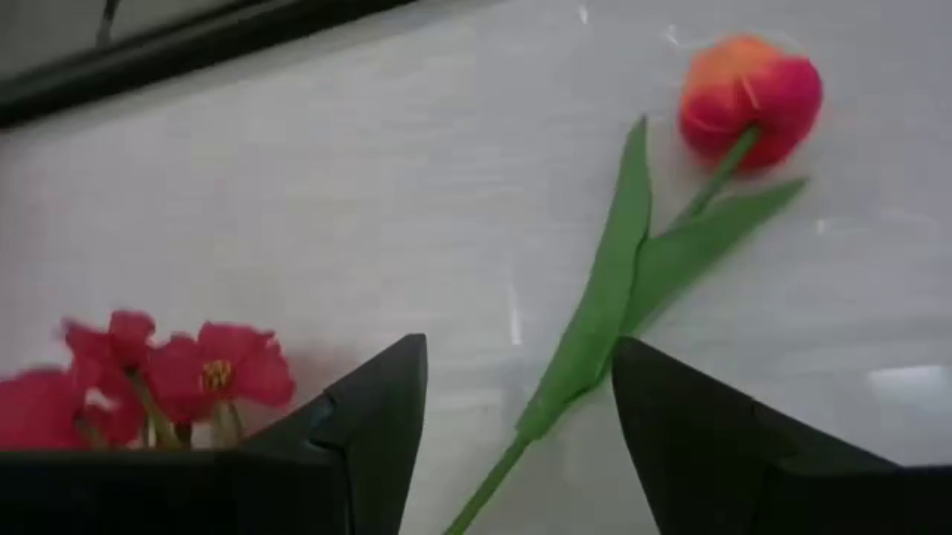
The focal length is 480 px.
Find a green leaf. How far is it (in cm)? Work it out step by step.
Location: (589, 335)
Edges: (548, 430), (648, 169)
Size in pixels = sqrt((648 - 548)^2 + (430 - 169)^2) = 280 px
Physical size ≈ 8.4 cm
Depth = focal length * physical size / size in pixels = 480 * 8.4 / 280 = 14.4 cm
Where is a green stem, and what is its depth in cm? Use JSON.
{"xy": [741, 147], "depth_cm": 13.1}
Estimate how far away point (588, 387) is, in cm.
13.4
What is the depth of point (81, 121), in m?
0.261
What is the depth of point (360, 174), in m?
0.192
